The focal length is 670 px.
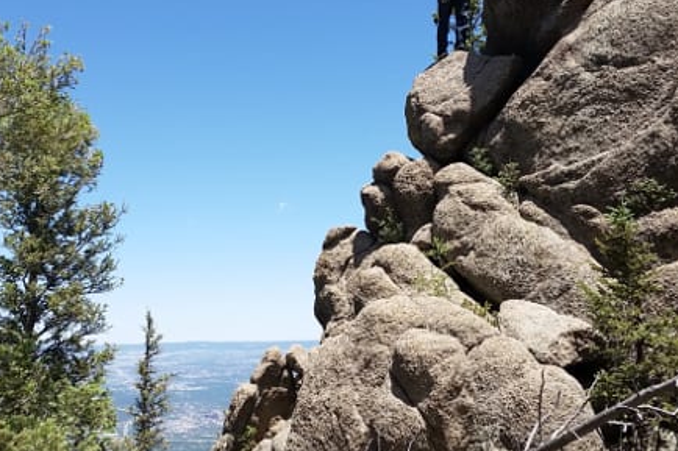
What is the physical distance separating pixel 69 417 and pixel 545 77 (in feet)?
53.4

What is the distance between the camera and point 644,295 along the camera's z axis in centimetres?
1398

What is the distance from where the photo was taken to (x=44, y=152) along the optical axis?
14.9 meters

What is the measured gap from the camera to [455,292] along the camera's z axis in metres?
18.4

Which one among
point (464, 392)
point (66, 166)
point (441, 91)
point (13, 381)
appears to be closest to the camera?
point (464, 392)

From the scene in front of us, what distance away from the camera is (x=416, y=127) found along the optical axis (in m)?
23.7

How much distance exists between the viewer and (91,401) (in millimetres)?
17487

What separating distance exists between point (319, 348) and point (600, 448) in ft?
26.4

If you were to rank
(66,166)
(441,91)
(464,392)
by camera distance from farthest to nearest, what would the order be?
1. (441,91)
2. (66,166)
3. (464,392)

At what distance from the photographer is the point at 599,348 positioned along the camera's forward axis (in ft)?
47.6

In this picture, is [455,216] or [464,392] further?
[455,216]

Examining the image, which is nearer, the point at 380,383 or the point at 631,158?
the point at 380,383

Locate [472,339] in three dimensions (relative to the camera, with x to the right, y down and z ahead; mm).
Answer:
(2719, 2325, 13841)

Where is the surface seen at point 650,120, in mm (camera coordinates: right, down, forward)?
(8232, -2770, 18033)

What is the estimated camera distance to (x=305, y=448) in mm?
14191

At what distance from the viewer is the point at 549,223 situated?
1917 centimetres

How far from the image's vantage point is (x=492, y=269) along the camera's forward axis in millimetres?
18615

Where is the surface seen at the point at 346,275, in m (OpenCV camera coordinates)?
(0.25, 1.84, 24.87)

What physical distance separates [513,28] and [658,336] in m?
13.6

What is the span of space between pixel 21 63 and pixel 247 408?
1442 centimetres

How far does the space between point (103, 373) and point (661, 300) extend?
15.5 metres

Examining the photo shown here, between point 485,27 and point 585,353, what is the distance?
15114 millimetres

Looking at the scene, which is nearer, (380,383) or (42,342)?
(380,383)
